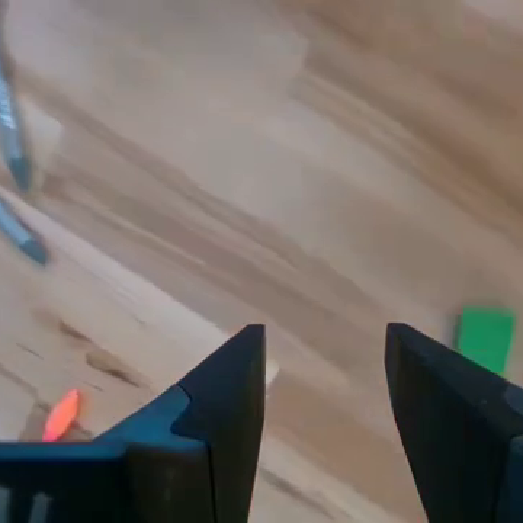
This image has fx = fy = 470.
- Which gripper side, left or right, should face away from the green eraser for a sideways push, as the camera sees it?
- Left.
- Which side of centre, left or right, is the only one the green eraser is present in?
- Right.
